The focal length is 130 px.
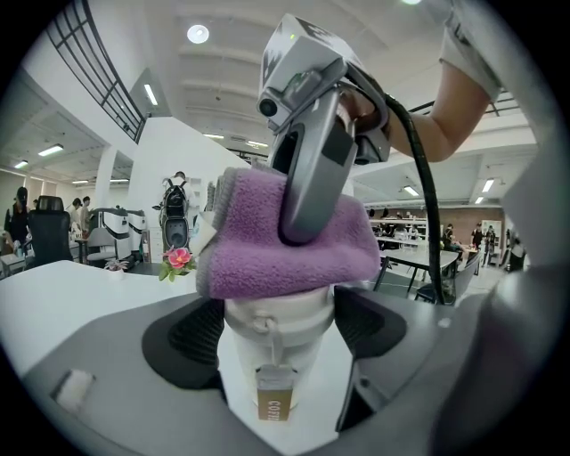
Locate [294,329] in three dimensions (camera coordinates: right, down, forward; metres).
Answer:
(0.006, 0.043, 0.048)

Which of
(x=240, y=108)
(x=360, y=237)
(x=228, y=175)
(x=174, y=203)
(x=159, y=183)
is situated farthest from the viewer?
(x=240, y=108)

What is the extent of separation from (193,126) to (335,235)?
8307 mm

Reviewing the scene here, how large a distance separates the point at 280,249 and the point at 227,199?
0.050 meters

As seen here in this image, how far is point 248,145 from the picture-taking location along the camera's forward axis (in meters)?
6.893

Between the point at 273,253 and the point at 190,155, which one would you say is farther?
the point at 190,155

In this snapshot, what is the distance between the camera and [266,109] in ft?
0.389

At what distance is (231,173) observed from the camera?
84mm

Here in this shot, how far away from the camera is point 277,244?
97 mm

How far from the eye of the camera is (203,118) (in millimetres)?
4800

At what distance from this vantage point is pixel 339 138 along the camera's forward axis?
8.4cm

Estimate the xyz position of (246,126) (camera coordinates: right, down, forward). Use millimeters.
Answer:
(-1734, -4992, 5741)

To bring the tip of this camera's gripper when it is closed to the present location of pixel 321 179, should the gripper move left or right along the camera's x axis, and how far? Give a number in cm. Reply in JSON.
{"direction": "right", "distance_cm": 2.1}

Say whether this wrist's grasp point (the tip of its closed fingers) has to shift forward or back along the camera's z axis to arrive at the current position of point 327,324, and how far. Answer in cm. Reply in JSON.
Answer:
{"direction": "back", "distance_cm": 5.6}

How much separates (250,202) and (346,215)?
0.283 feet

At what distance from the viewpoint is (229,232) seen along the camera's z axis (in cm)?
8.4

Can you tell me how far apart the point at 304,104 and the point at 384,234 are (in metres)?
4.054

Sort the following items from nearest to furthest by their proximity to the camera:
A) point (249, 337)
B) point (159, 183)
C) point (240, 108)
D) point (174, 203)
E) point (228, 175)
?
point (249, 337) < point (228, 175) < point (174, 203) < point (159, 183) < point (240, 108)

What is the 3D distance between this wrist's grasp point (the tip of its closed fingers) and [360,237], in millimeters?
79

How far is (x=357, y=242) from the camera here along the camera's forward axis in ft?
0.379

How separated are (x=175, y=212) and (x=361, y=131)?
2127 millimetres

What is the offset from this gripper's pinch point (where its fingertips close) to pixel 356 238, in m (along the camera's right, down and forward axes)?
(0.063, -0.041, 0.006)

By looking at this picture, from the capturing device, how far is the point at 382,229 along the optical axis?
312.5cm

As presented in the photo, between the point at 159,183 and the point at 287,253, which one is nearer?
the point at 287,253

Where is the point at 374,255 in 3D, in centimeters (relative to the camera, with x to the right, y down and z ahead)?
(8.8, 2.8, 11.0)

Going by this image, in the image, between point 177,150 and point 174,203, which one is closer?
point 174,203

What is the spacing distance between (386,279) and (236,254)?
3248mm
